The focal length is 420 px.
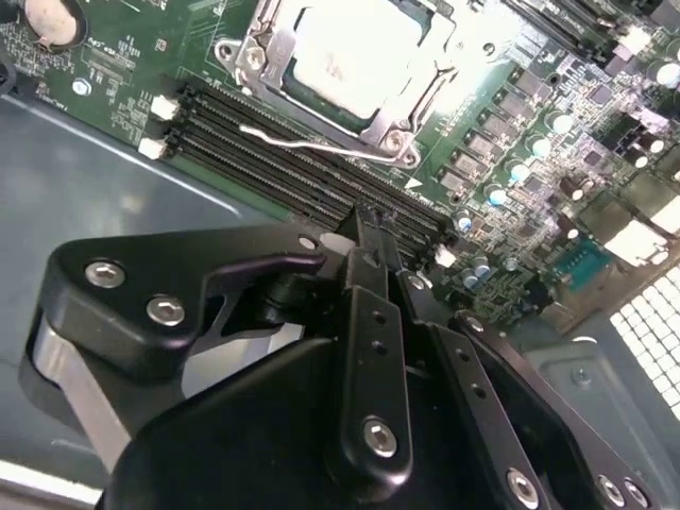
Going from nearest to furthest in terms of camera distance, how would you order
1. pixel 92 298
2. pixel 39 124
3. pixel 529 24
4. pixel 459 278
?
pixel 92 298 < pixel 529 24 < pixel 39 124 < pixel 459 278

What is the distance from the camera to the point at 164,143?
18.7 centimetres

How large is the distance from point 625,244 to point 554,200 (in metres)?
0.04

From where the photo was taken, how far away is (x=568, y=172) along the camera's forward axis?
0.20 meters

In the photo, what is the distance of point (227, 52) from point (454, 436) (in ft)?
0.56

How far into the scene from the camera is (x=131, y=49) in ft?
0.59

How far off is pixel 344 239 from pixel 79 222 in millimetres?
159

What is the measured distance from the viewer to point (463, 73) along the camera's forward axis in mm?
176

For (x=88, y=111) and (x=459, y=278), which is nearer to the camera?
(x=88, y=111)

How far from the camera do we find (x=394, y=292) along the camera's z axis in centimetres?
12.0

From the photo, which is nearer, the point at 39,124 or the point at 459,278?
the point at 39,124

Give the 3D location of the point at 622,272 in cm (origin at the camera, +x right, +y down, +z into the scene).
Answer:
(13.8, 0.9, 20.3)

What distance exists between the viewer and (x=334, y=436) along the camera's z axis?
6.2 centimetres

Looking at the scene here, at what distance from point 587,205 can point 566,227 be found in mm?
15

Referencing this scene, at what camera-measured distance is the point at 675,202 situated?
0.18 meters

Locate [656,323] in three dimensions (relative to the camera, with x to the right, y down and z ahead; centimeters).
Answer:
(13.7, 3.0, 18.0)

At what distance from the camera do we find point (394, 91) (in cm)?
17.8

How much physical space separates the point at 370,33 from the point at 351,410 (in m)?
0.15

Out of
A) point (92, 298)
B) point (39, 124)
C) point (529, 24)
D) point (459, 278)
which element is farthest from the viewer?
point (459, 278)

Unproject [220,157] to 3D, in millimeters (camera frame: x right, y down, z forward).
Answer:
(-57, -46, 203)

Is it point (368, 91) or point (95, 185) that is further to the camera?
point (95, 185)

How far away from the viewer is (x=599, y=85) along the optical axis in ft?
0.58
